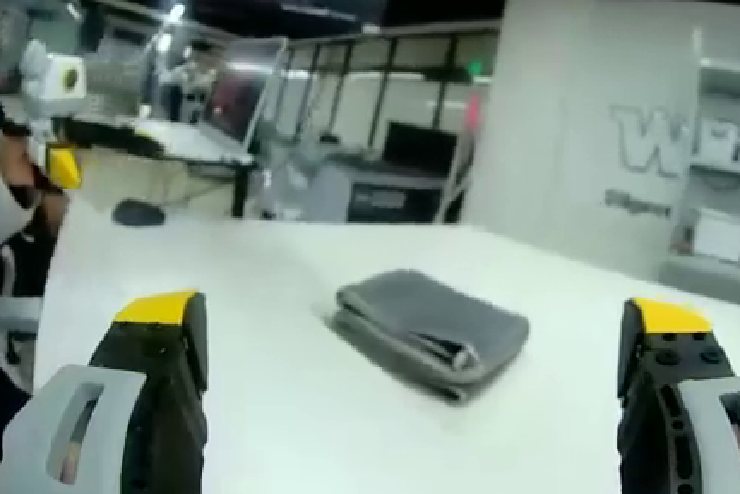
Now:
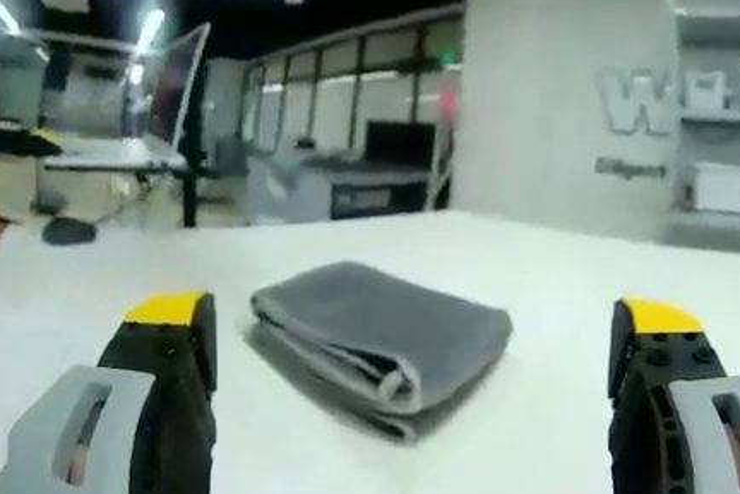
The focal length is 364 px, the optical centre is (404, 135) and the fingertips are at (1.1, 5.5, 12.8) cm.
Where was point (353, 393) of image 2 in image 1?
[426, 367]
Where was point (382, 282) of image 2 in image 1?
[434, 286]
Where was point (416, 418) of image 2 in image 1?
[467, 387]
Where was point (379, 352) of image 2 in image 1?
[448, 338]
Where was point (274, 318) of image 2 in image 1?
[358, 308]
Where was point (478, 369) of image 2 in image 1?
[505, 359]
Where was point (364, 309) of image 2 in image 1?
[421, 306]
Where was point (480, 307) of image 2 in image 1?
[506, 313]
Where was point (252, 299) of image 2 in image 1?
[338, 292]
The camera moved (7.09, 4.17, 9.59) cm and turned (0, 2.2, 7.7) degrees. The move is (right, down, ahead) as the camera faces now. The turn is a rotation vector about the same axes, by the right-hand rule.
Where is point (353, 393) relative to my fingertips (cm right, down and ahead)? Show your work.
In image 1: (426, 367)
Lens distortion: too large to triangulate
Depth by eye: about 19.6 cm
Right of the camera: about -3.4 cm
Down from the camera: about 17.2 cm
From the fingertips = (right, down, depth) - fingertips = (-3.4, 17.2, 19.6) - (1.1, 5.5, 12.8) = (-4.5, 11.7, 6.8) cm
Between the fingers? no
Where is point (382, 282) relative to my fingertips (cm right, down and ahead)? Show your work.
In image 1: (434, 286)
Lens distortion: too large to triangulate
Depth by eye: about 33.3 cm
Right of the camera: about -2.1 cm
Down from the camera: about 14.2 cm
From the fingertips = (right, down, depth) - fingertips = (-2.1, 14.2, 33.3) - (1.1, 5.5, 12.8) = (-3.2, 8.7, 20.5) cm
Between the fingers? no
